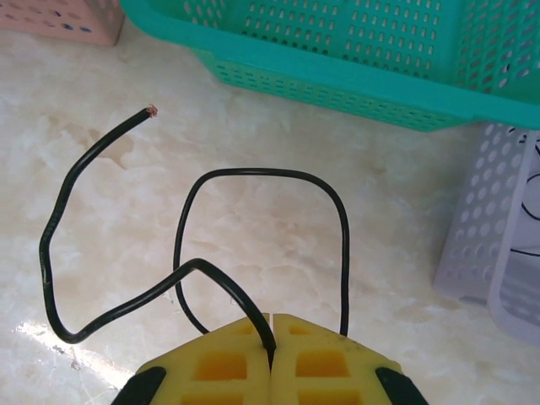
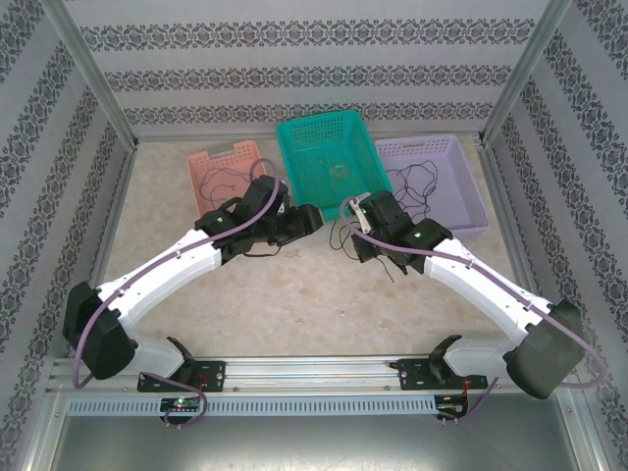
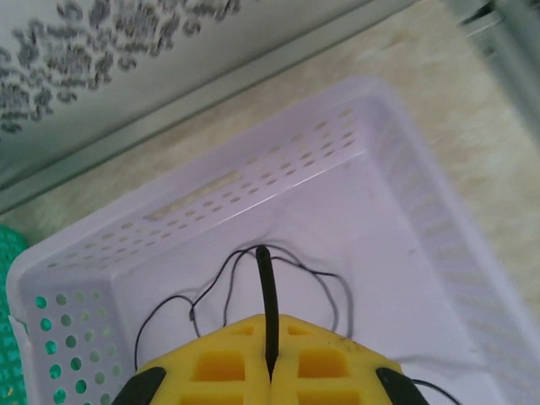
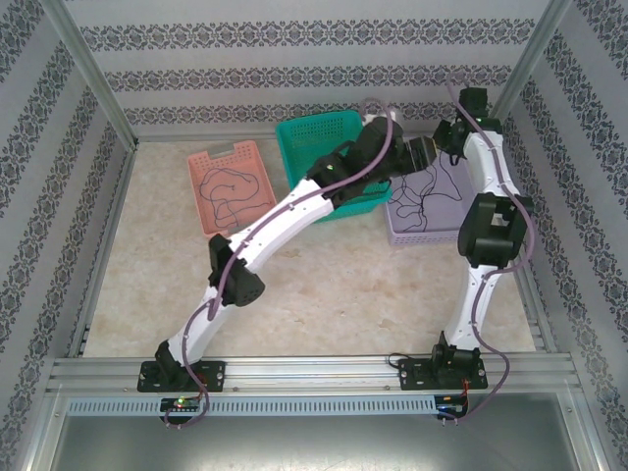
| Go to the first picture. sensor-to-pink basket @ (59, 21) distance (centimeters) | 25.4 |
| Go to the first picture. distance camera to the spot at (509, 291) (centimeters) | 25.5 |
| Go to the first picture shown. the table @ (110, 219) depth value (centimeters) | 25.8 |
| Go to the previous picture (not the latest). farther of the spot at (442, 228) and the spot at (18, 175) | spot at (18, 175) |
